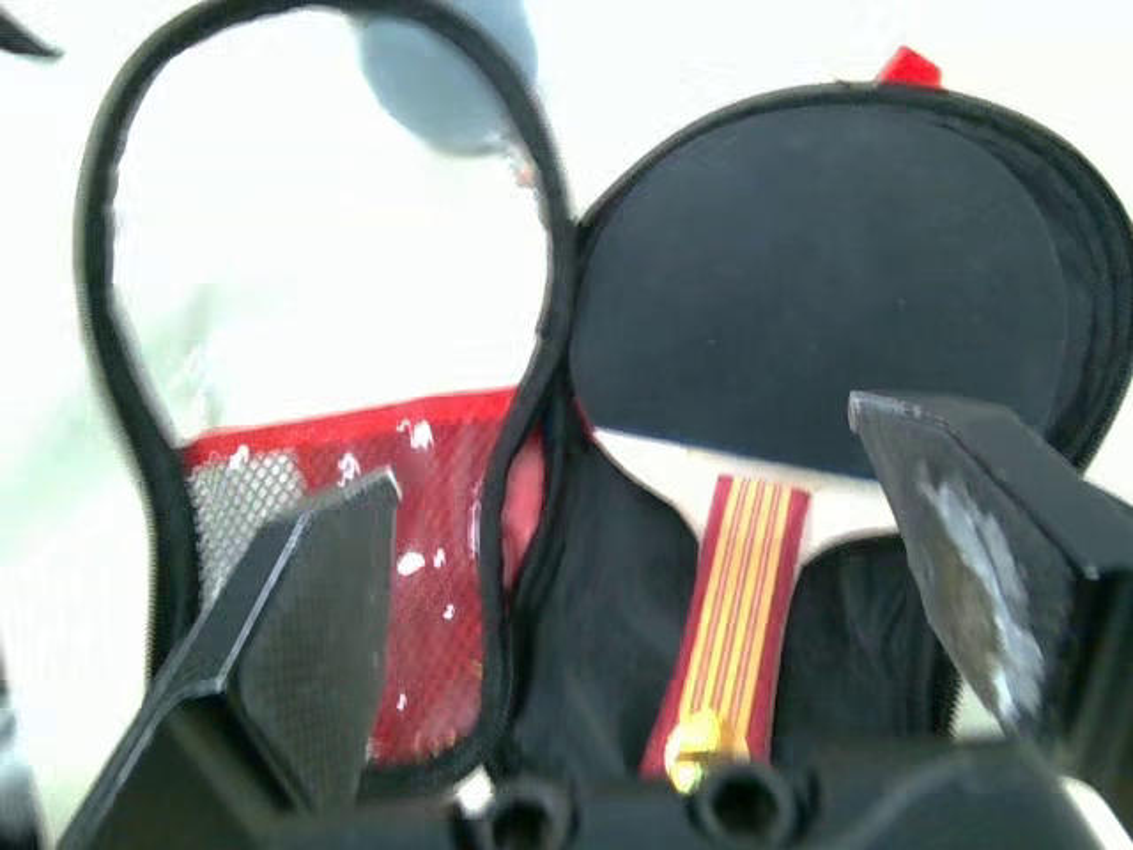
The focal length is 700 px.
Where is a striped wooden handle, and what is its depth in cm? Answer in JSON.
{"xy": [735, 587], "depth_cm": 19.3}
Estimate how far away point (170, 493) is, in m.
0.238
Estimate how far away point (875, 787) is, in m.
0.046
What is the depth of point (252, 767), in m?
0.062
